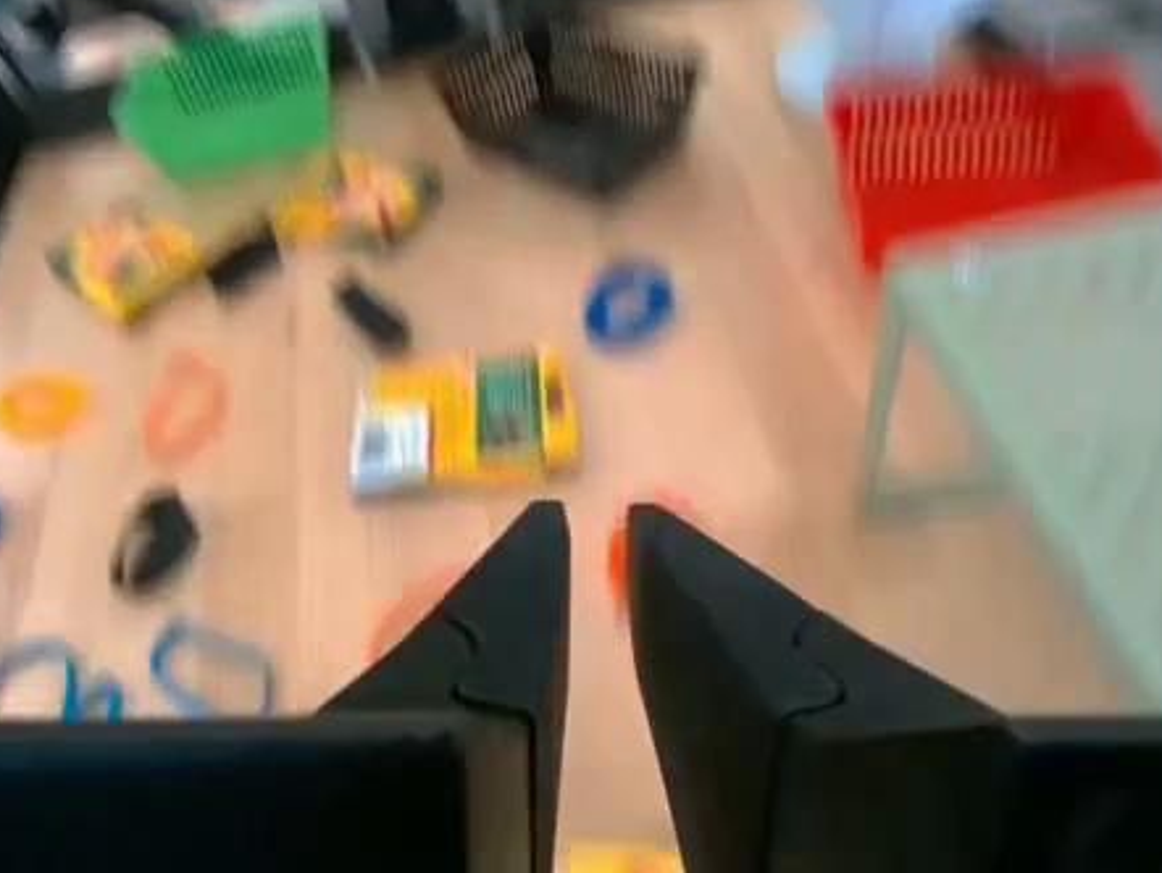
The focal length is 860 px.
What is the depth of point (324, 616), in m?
0.390
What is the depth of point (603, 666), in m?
0.354
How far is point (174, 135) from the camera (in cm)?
60.6
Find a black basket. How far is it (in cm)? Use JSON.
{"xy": [566, 95], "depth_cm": 62.1}
